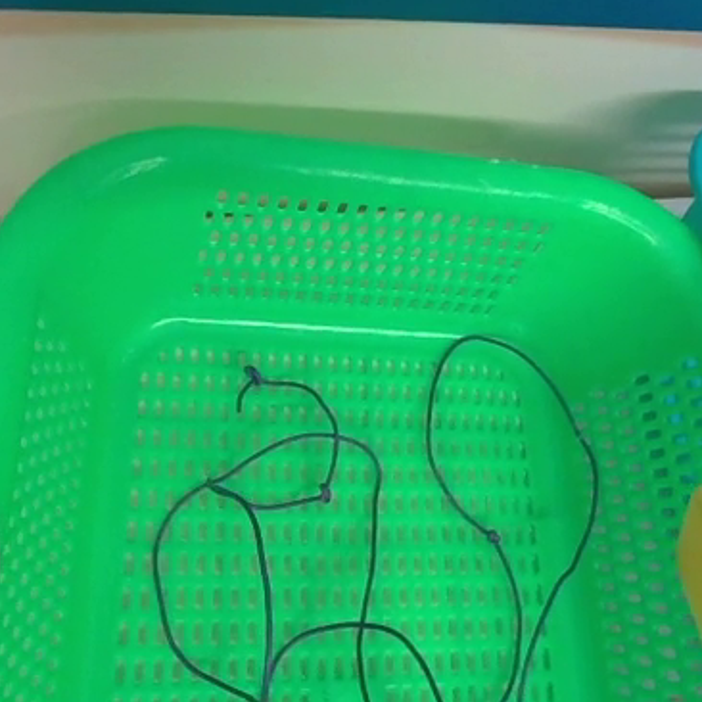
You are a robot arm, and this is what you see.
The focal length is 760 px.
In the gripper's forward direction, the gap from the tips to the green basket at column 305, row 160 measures 7 inches.
